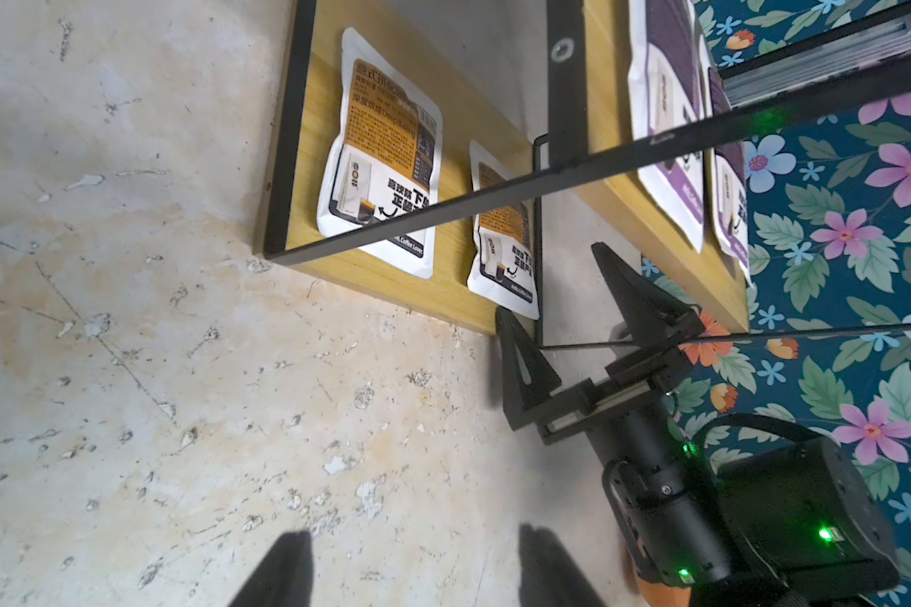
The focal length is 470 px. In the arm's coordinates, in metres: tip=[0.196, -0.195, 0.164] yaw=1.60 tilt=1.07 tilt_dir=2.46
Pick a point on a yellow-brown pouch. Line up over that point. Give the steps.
Yellow-brown pouch: at (380, 153)
Spot straight below the gripper: (129, 486)
Offset right in the image ≈ 0.107 m
Offset up in the image ≈ 0.175 m
Image right, in the arm's axes = (cos(yaw), sin(yaw)) = (cos(1.60), sin(1.60)) = (-0.029, 1.000)
Image up, in the arm's axes = (-sin(yaw), cos(yaw)) = (-1.000, -0.029)
Move = offset right · image right + offset up · image up = 0.107 · (-0.029, 1.000) + 0.175 · (-1.000, -0.029) = (-0.178, 0.102) m
Target = tip + move = (0.196, -0.195) + (-0.178, 0.102) = (0.018, -0.093) m
Length of the move = √((-0.178)² + 0.102²) = 0.205 m
Lined up before moving (within 0.02 m)? 0.205 ≥ 0.02, so no
